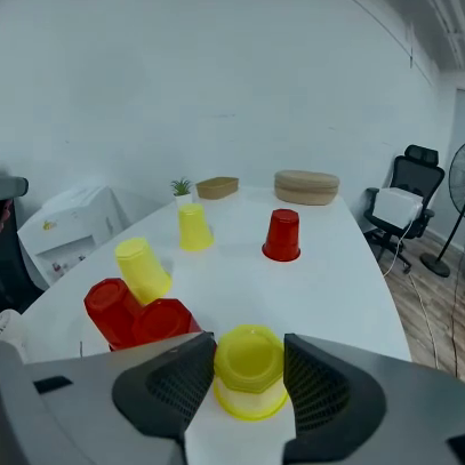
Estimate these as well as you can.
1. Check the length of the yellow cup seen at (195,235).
roughly 90 millimetres
